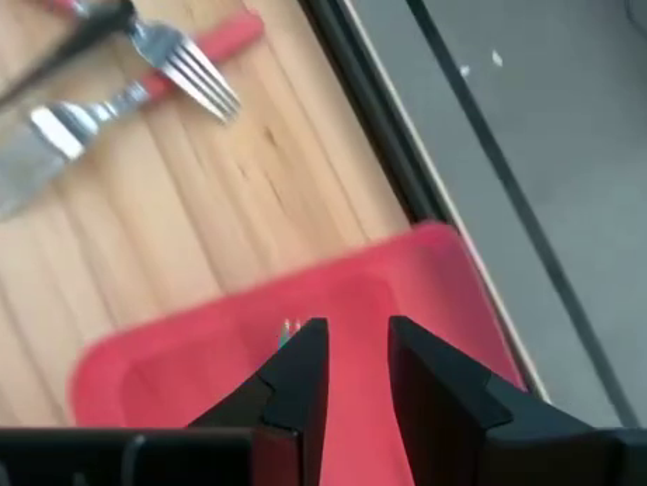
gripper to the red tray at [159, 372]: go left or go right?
Left.
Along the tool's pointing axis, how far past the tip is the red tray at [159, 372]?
Still 96 millimetres.
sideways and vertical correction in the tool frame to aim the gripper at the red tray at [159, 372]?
It's 91 millimetres left and 79 millimetres down.
